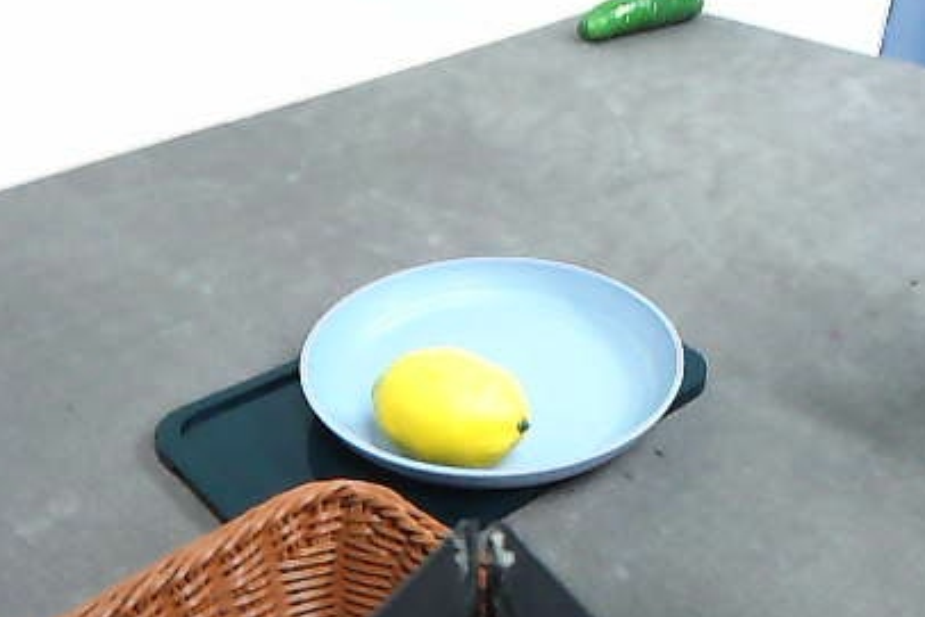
### xyz of the lemon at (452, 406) relative to the camera, in centimetres, axes x right, y down, z forward.
[-1.4, 2.6, 47.3]

